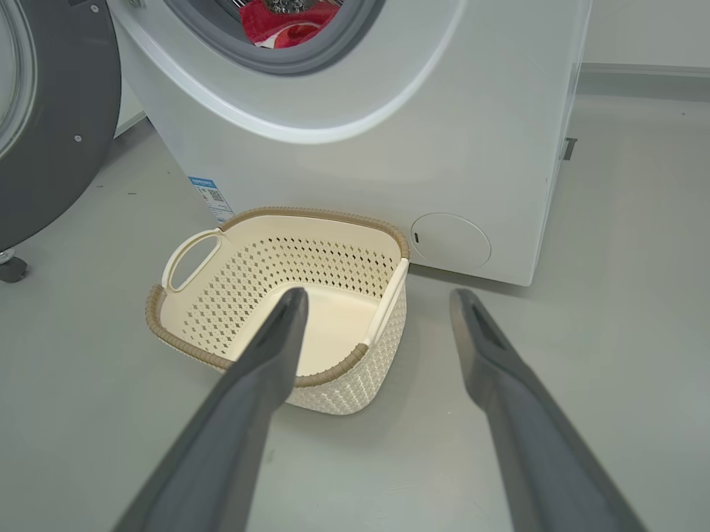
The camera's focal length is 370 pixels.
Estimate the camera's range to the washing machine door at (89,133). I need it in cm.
about 45.4 cm
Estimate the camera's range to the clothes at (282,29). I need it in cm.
about 47.2 cm
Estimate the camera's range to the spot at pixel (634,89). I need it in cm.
about 83.1 cm
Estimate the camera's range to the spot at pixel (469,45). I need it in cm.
about 32.2 cm
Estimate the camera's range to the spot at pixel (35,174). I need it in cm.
about 42.3 cm
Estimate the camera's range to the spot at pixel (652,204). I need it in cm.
about 59.4 cm
